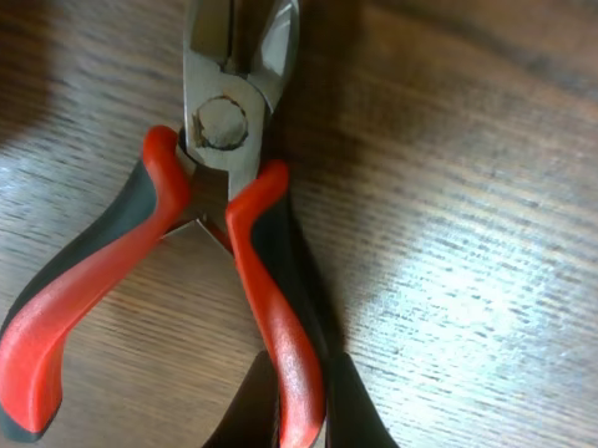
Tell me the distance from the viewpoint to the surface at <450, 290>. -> 8.5cm.
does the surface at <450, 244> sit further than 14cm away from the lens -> No.
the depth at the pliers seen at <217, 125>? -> 6.9cm.
